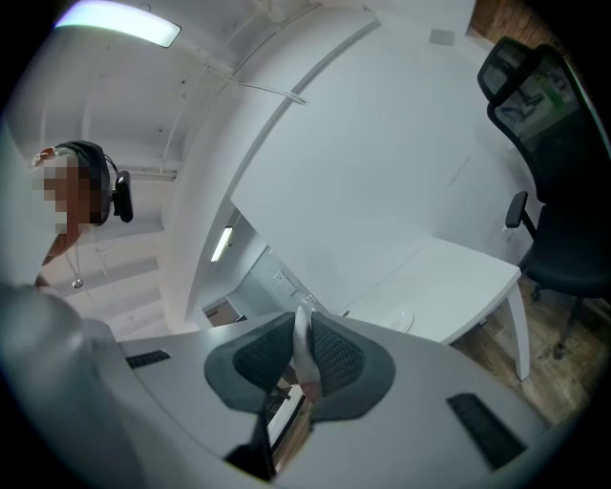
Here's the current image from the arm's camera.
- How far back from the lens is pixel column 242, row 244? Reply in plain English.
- 404.3 cm.
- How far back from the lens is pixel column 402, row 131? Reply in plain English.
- 65.1 cm.
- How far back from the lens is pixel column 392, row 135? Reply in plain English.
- 68.2 cm.
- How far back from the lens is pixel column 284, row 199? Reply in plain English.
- 105.8 cm.
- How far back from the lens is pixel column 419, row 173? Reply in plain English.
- 66.7 cm.
